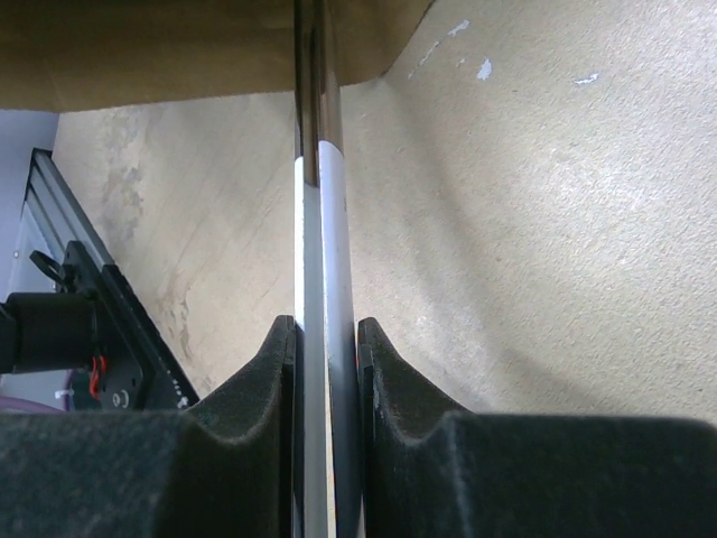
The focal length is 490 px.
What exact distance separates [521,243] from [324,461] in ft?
0.33

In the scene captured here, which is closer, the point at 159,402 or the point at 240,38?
the point at 240,38

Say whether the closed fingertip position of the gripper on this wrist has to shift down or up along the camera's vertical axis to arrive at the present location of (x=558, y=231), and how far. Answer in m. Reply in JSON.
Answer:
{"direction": "up", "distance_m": 0.030}

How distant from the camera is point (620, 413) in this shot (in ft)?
0.47

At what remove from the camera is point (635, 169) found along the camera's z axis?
0.469 feet

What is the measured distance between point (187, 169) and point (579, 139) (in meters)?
0.25

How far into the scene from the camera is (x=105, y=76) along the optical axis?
19.1cm

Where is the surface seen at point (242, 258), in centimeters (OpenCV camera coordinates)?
(-6.6, -0.6, 27.2)

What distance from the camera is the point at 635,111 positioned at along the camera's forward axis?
14.3cm

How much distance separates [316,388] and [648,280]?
0.323ft

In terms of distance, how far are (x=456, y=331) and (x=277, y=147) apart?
0.458 feet

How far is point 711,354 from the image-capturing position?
0.13 meters

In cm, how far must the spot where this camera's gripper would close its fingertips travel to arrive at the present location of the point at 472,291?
5.7

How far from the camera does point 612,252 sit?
0.15 m

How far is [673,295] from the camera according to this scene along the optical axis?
135mm

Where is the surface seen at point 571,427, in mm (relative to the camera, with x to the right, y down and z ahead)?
(15, 11, 35)

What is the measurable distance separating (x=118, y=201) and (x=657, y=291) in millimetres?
390

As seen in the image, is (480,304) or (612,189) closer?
(612,189)

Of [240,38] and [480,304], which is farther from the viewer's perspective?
[240,38]

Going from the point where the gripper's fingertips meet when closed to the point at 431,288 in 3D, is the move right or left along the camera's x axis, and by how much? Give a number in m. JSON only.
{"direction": "right", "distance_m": 0.036}

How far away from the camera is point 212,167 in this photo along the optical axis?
29.8 centimetres

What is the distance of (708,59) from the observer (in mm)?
132

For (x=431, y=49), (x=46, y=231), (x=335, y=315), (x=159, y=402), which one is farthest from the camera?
(x=46, y=231)

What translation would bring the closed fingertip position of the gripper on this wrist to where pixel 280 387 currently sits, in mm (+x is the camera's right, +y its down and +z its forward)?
(-7, 5, -58)

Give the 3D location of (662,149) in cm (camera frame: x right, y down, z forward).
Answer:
(8.5, -3.3, 13.8)

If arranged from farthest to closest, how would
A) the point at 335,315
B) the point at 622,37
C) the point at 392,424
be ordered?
the point at 622,37 > the point at 335,315 > the point at 392,424

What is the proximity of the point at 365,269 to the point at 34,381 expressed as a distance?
0.47m
